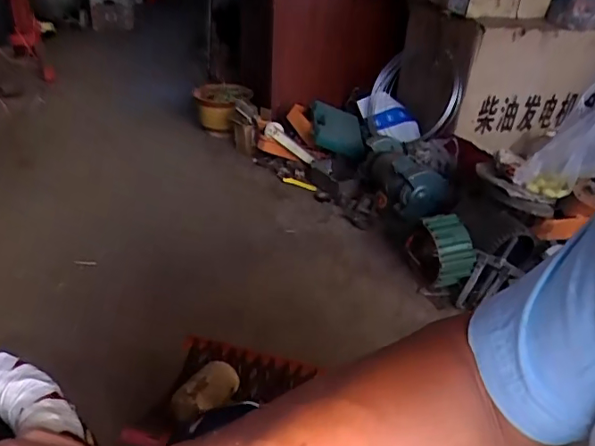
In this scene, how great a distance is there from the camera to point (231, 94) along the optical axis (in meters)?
2.060

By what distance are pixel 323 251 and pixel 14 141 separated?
3.265 ft

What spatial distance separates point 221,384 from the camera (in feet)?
2.597

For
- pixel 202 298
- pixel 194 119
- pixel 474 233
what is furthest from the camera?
pixel 194 119

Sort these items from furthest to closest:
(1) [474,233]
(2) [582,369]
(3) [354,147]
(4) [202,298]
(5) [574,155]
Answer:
(3) [354,147]
(4) [202,298]
(1) [474,233]
(5) [574,155]
(2) [582,369]

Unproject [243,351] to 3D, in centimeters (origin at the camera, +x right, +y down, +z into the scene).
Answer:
(-9.8, 23.1, 89.5)

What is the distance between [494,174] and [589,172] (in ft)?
0.693

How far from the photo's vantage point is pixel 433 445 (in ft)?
0.956

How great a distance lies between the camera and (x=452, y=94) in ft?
4.783

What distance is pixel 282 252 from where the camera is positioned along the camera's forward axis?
1514mm

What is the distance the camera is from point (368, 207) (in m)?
1.635

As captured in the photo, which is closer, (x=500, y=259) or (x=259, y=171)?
(x=500, y=259)

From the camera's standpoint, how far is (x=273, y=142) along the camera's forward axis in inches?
69.75

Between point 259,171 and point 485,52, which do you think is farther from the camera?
point 259,171

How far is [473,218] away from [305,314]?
572 millimetres

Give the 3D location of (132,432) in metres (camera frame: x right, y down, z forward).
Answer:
(-0.250, 0.317, 0.754)

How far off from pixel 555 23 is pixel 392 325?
39.77 inches

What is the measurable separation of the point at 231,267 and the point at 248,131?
2.326ft

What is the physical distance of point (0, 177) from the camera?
160.3 centimetres

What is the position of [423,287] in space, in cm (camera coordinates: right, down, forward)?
(32.1, 16.5, 128.6)

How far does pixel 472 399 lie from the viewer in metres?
0.317

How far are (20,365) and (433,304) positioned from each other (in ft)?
3.693

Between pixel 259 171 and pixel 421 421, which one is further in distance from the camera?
pixel 259 171
